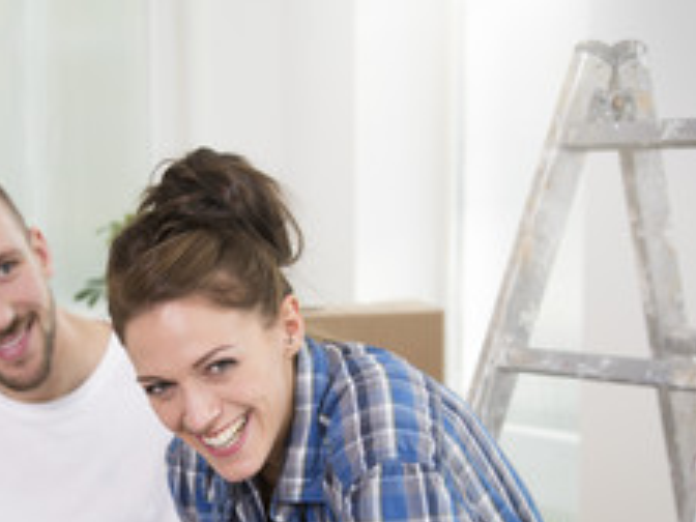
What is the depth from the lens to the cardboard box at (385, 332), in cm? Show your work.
Opposite edges: (302, 309), (444, 360)
Physical size parallel to the image plane ≈ 36.2 cm
Apparent size = √((444 - 302)² + (360 - 309)²) = 151 px
Focal length ≈ 1540 px
Distance from the camera = focal length × physical size / apparent size = 1540 × 36.2 / 151 = 369.2 cm
